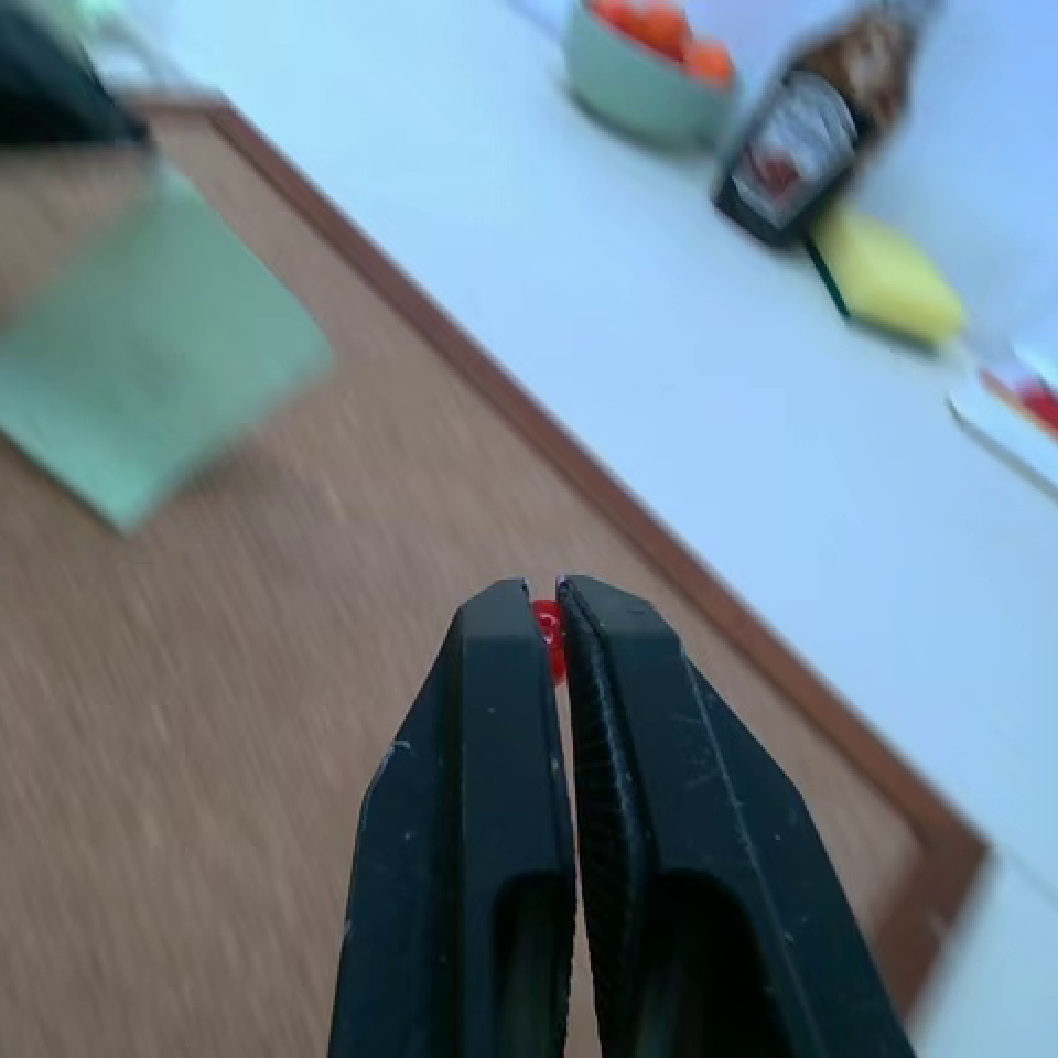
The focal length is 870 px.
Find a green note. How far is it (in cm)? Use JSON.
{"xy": [166, 342], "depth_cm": 20.8}
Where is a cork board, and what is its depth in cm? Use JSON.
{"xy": [73, 754], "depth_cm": 16.1}
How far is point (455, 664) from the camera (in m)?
0.080
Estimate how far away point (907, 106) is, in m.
0.488
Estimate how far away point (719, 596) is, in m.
0.266
